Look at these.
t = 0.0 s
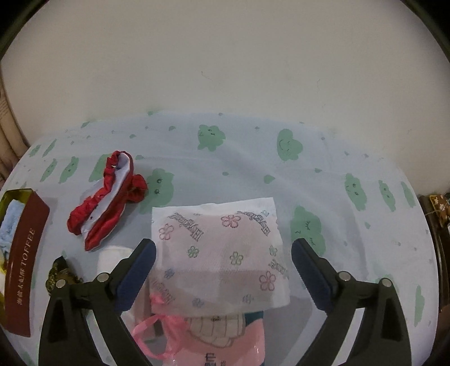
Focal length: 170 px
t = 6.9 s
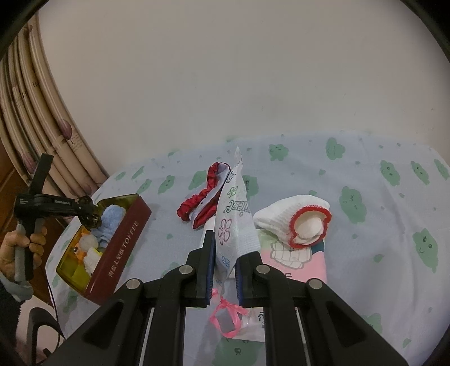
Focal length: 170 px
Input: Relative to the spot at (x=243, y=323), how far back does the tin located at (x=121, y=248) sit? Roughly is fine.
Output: About 13 cm
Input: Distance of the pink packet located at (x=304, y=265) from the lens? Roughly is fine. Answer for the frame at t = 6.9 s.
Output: About 15 cm
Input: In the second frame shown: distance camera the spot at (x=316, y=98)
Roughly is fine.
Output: About 31 cm
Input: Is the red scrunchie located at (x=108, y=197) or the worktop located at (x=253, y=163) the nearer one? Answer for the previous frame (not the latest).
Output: The red scrunchie
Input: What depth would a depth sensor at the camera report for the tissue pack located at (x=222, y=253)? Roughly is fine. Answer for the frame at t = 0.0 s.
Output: About 11 cm
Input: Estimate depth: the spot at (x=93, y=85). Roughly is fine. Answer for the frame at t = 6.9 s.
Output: About 45 cm
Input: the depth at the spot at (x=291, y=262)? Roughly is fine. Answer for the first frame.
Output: About 15 cm
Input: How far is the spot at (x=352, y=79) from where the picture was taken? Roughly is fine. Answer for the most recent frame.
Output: About 24 cm
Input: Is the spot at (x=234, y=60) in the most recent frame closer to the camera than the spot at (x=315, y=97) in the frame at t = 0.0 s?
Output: No
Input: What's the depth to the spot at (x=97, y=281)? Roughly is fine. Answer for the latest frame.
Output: About 19 cm
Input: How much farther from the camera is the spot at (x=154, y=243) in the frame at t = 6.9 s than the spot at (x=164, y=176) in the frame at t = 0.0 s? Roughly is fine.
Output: 6 cm
